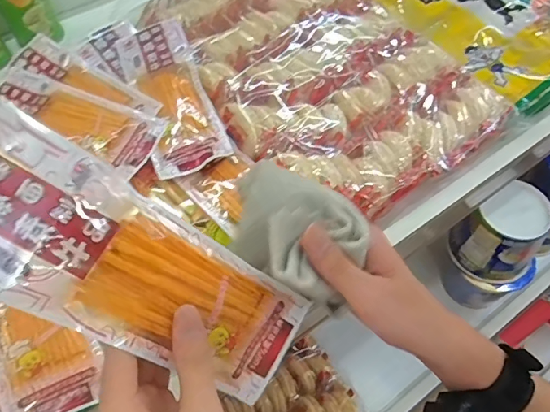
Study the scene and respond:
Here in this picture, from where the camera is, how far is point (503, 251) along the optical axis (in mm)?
615

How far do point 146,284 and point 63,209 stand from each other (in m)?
0.058

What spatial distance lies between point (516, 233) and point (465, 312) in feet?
0.701

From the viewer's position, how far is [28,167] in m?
0.232

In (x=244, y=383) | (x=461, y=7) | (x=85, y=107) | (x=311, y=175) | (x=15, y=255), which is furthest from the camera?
(x=461, y=7)

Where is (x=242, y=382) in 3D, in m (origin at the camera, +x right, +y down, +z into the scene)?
(-0.022, 0.123, 0.309)

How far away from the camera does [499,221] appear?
604 mm

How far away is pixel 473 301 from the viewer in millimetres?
743

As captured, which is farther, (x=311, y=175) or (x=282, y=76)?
(x=282, y=76)

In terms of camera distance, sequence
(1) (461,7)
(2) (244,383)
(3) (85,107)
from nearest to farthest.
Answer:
(2) (244,383) → (3) (85,107) → (1) (461,7)

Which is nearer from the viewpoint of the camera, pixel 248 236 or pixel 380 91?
pixel 248 236

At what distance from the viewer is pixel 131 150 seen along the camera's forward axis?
499mm

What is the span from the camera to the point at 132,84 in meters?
0.551

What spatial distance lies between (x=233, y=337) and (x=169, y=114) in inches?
11.95

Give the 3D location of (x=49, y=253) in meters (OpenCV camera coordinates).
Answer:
(-0.111, 0.024, 0.231)

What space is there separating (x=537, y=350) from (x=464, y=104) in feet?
3.060

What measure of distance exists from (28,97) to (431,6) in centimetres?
55.8

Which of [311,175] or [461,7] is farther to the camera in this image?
[461,7]

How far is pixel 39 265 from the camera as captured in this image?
22.9 centimetres

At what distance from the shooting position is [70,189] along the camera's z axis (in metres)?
0.236

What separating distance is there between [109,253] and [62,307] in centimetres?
3.5

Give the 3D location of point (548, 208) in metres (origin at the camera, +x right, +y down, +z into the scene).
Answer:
(0.383, 0.004, 0.610)

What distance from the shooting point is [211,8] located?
24.93 inches
